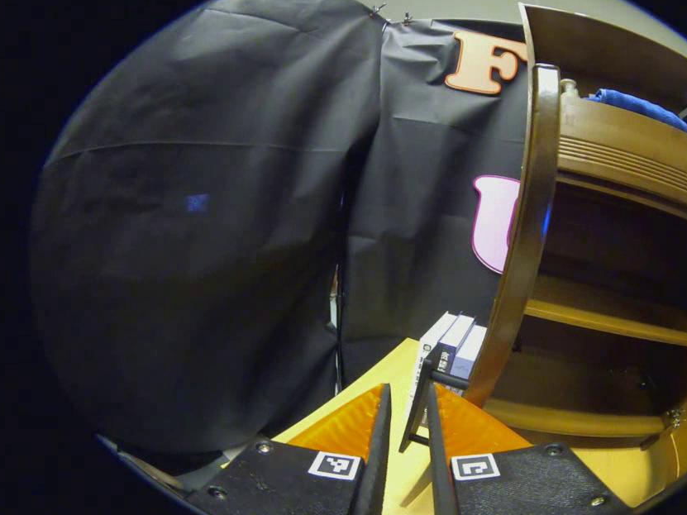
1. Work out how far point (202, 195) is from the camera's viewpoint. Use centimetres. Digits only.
35.8
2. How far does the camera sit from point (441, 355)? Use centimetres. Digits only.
39.5
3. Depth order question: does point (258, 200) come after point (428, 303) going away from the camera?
Nope.
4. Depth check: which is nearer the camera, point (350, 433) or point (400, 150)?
point (350, 433)
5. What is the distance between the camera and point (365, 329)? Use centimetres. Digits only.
77.5
